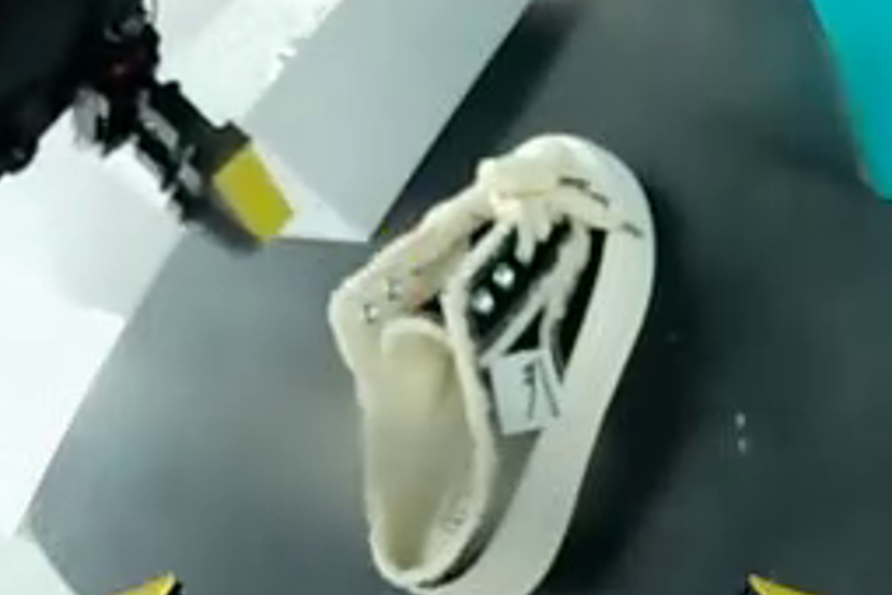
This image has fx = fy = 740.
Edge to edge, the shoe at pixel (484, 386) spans 5 inches.
